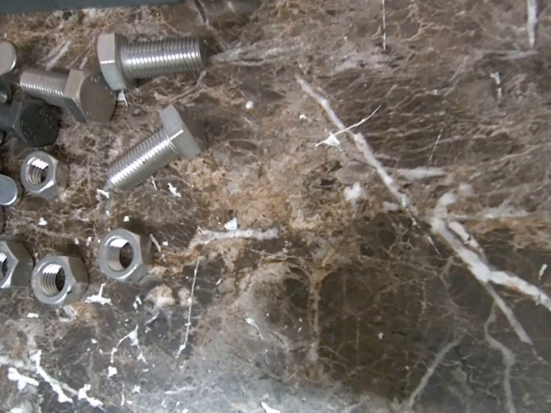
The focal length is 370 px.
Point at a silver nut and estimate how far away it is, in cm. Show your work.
Position in the image: (59, 276)
Edges: (30, 280), (88, 280)
Apparent span = 88 - 30 = 58 px
True span ≈ 2.9 cm
Depth = focal length · true span / apparent span = 370 · 2.9 / 58 = 18.5 cm
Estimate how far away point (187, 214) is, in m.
0.190
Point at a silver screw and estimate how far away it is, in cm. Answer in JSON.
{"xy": [178, 140], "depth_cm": 17.0}
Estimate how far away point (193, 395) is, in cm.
18.3
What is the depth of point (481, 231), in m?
0.164
